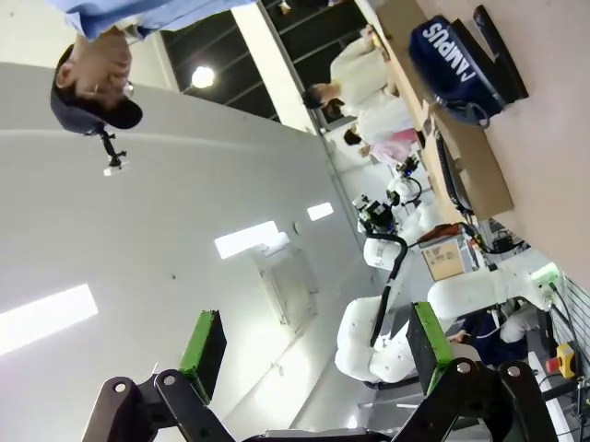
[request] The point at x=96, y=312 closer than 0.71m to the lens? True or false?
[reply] False.
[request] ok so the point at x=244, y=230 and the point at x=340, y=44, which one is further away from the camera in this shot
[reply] The point at x=340, y=44.
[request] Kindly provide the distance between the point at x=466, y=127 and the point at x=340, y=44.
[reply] 6.01m.
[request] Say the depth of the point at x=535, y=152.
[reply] 0.35m.
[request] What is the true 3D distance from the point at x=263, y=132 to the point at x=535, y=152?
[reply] 4.19m.
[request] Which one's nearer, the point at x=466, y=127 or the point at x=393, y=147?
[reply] The point at x=466, y=127.
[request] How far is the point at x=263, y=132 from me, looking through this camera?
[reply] 4.30m.
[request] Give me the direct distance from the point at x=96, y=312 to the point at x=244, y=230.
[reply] 1.71m.
